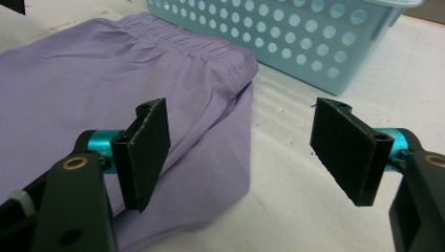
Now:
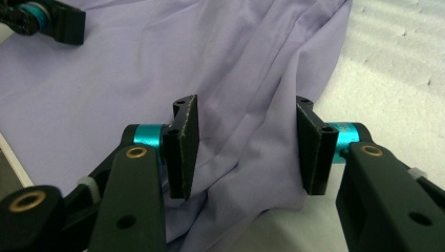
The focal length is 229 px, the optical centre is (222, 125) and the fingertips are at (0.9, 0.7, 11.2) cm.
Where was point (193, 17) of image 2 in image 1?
[141, 77]
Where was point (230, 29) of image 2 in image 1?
[165, 89]
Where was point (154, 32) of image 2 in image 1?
[108, 83]
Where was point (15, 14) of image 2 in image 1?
out of view
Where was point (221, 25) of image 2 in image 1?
[159, 87]
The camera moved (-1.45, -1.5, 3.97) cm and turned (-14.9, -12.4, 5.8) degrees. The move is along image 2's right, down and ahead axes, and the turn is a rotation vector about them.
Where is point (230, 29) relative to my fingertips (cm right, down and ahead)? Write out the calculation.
Match in image 1: (165, 89)
Lens distortion: small
Corrected for the turn = (165, 89) rotated by (14.9, 12.4, -5.8) degrees = (207, 30)
Shift in x = 207 - 230 = -23 px
Pixels from centre = 207 - 222 = -15 px
Depth = (focal length * move right - pixels from centre * move ahead) / shift = (229 * (-1.45) - (-15) * 3.97) / (-23) = (-332.05 - (-59.55)) / (-23) = -272.5 / (-23) = 11.8 cm
Right of the camera = (x - centre x) * depth / focal length = (230 - 222) * 11.8 / 229 = 0.4 cm
Down from the camera = (y - centre y) * depth / focal length = (29 - 125) * 11.8 / 229 = -4.9 cm
From the fingertips = (right, down, depth) - fingertips = (0.4, -4.9, 11.8) - (0.9, 0.7, 11.2) = (-0.5, -5.6, 0.6) cm
Is that point where the fingertips would close? no
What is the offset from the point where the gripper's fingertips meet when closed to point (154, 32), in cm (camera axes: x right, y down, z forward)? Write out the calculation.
Match in image 1: (108, 83)
Lens distortion: small
Corrected for the turn = (108, 83) rotated by (14.9, 12.4, -5.8) degrees = (152, 33)
Shift in x = 152 - 154 = -2 px, too small to triangulate
Depth by eye ≈ 15.0 cm
Right of the camera = (x - centre x) * depth / focal length = (154 - 222) * 15.0 / 229 = -4.5 cm
Down from the camera = (y - centre y) * depth / focal length = (32 - 125) * 15.0 / 229 = -6.1 cm
From the fingertips = (right, down, depth) - fingertips = (-4.5, -6.1, 15.0) - (0.9, 0.7, 11.2) = (-5.4, -6.8, 3.8) cm
Is that point where the fingertips would close? no
